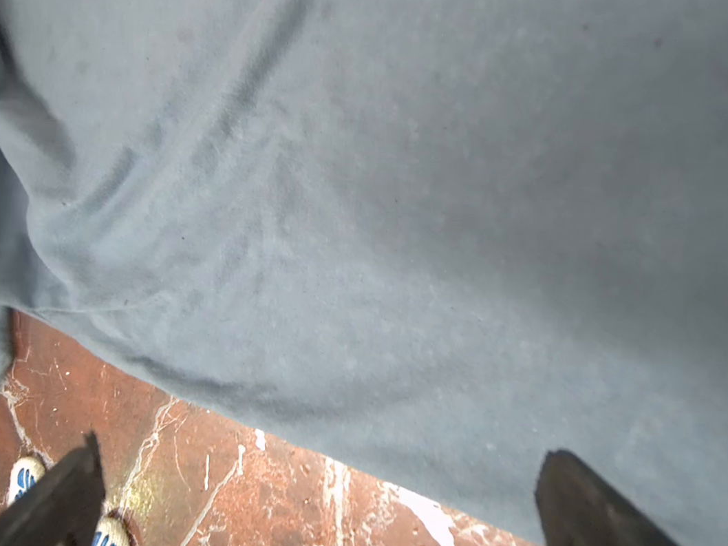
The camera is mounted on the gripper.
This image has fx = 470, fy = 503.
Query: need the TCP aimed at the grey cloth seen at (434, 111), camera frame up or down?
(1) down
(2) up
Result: (2) up
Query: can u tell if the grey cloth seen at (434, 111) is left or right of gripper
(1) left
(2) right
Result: (2) right
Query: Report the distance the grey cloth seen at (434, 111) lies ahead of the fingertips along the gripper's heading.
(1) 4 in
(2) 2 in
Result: (1) 4 in
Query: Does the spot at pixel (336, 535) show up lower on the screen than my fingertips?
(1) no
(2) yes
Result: (2) yes
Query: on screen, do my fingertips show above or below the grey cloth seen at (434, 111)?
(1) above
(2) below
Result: (2) below
